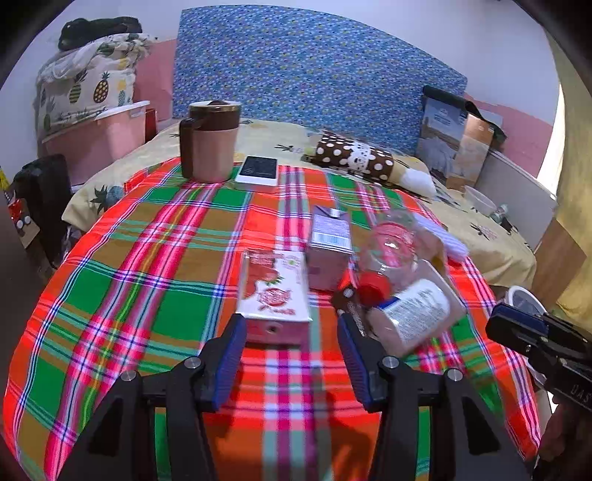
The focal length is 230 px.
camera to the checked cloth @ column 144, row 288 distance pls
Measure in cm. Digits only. 17.7
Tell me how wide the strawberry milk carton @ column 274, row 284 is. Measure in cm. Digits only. 4.9
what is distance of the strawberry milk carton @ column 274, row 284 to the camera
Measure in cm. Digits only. 16.9
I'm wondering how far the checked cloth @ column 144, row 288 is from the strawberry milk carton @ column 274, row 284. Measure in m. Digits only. 0.123
